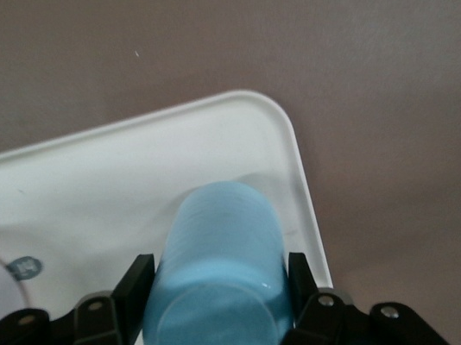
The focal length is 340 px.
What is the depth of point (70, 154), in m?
0.221
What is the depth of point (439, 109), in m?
0.227
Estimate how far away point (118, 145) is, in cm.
22.1
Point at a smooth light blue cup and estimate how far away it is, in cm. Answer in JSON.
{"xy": [219, 292], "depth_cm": 11.5}
